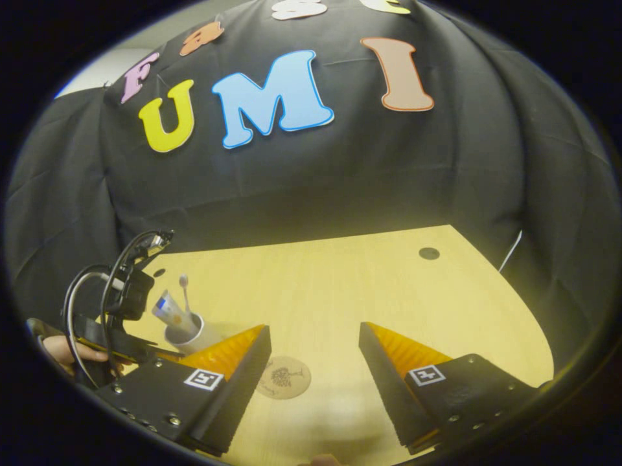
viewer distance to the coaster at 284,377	0.23 m
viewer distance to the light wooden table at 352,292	0.39 m
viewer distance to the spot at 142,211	0.71 m
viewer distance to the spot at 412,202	0.54 m
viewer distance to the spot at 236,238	0.73 m
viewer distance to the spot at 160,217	0.73 m
